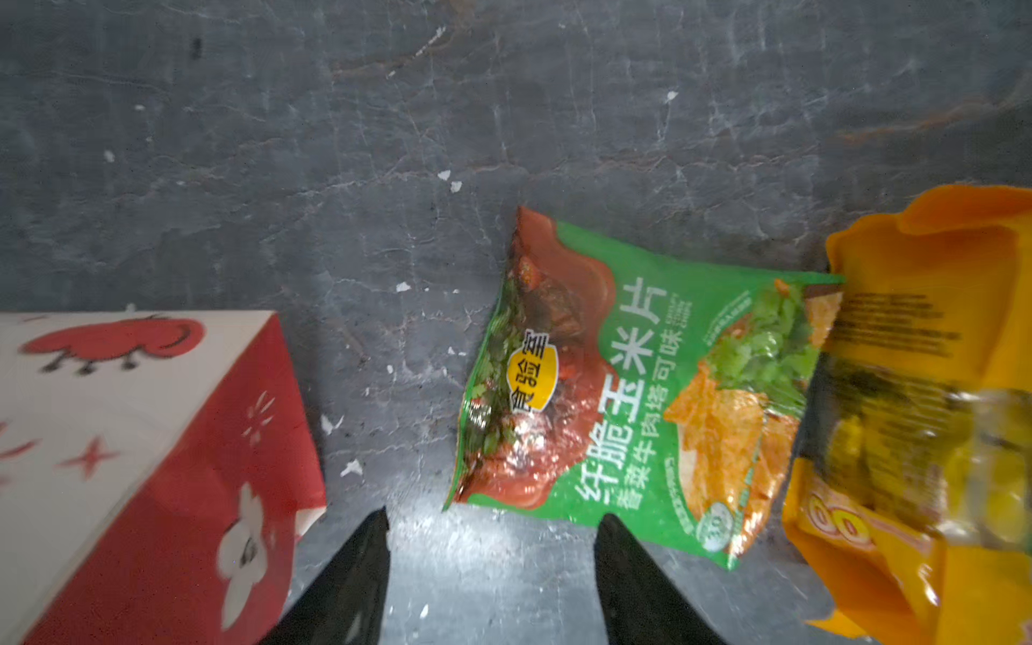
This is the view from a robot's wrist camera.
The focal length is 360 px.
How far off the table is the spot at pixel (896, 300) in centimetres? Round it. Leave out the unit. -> 4
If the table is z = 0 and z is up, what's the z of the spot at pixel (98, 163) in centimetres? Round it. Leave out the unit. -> 0
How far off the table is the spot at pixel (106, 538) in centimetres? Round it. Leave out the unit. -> 11
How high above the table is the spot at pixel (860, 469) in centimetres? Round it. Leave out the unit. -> 3
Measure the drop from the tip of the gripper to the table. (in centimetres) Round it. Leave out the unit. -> 9
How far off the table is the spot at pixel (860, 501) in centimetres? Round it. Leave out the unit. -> 4
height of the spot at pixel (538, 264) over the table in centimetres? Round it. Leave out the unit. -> 3
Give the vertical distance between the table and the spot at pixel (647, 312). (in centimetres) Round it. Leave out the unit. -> 3
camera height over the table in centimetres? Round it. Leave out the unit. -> 18
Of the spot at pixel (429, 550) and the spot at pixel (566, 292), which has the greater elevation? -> spot at pixel (566, 292)
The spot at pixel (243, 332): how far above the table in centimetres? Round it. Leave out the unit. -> 6
